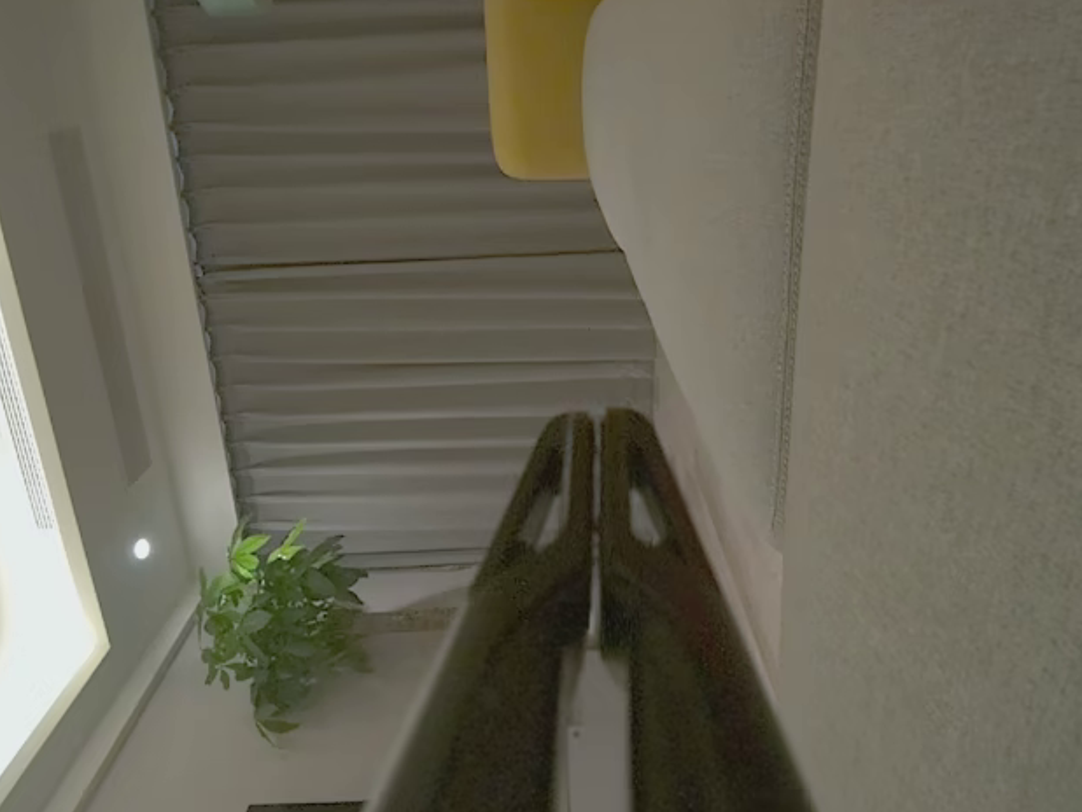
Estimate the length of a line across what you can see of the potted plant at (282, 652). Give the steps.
True size ~ 67.7 cm
Endpoints: (276, 546), (287, 729)
Apparent size = sqrt((287 - 276)**2 + (729 - 546)**2) = 183 px
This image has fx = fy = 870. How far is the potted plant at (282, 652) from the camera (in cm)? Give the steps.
Distance = focal length * true size / apparent size = 870 * 67.7 / 183 = 321.9 cm
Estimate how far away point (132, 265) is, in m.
3.411
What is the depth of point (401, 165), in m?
3.538
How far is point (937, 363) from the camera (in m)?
0.247
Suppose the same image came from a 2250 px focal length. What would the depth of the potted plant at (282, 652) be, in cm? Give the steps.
Distance = focal length * true size / apparent size = 2250 * 67.7 / 183 = 832.4 cm
